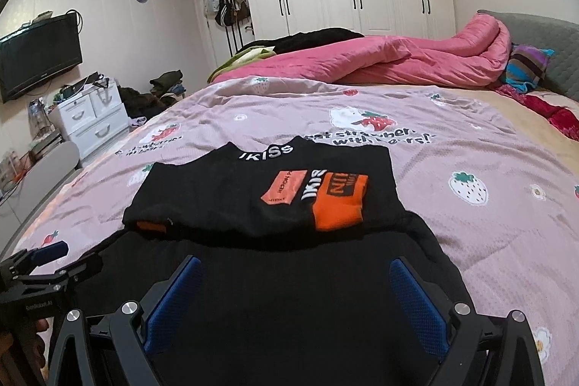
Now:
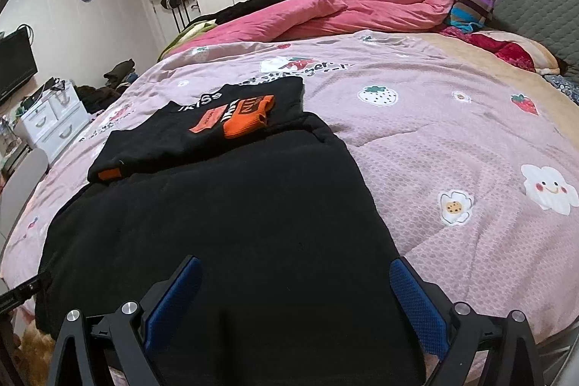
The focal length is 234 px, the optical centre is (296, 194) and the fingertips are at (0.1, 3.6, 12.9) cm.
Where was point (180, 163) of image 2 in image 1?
[249, 246]
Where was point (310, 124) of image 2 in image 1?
[416, 230]
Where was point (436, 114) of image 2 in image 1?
[521, 219]
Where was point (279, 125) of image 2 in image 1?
[378, 223]
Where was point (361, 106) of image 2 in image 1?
[456, 202]
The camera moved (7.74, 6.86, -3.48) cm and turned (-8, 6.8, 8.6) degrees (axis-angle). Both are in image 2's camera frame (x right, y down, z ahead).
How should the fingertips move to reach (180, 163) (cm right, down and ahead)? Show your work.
Same point in image 1: (249, 246)
Lens distortion: too large to triangulate
Estimated depth ~ 26.2 cm
Right of the camera ~ -14.3 cm
Down from the camera ~ -3.9 cm
Offset = (right, down, depth) - fingertips = (-14.3, -3.9, 26.2) - (0.1, 3.6, 12.9) = (-14.4, -7.5, 13.3) cm
Between the fingers? no
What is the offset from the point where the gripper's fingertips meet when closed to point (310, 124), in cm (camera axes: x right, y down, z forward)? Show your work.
Same point in image 1: (416, 230)
Lens distortion: too large to triangulate
Estimated depth ~ 25.3 cm
Right of the camera ~ 1.6 cm
Down from the camera ~ -7.8 cm
Offset = (right, down, depth) - fingertips = (1.6, -7.8, 25.3) - (0.1, 3.6, 12.9) = (1.5, -11.4, 12.4) cm
Between the fingers? no
